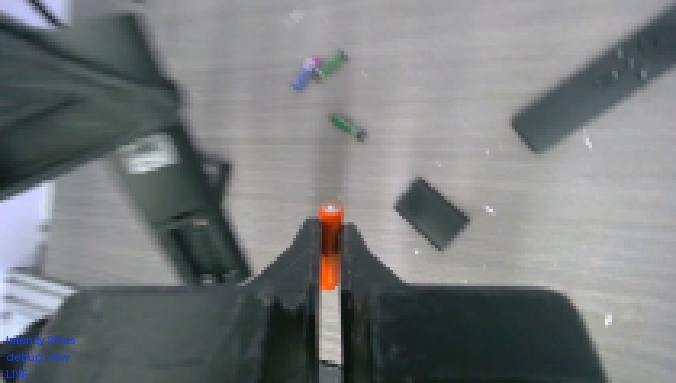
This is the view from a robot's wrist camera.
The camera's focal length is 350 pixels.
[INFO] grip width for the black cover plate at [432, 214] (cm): 4
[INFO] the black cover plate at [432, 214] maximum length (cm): 6
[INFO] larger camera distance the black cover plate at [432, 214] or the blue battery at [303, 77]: blue battery
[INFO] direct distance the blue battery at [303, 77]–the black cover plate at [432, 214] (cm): 20
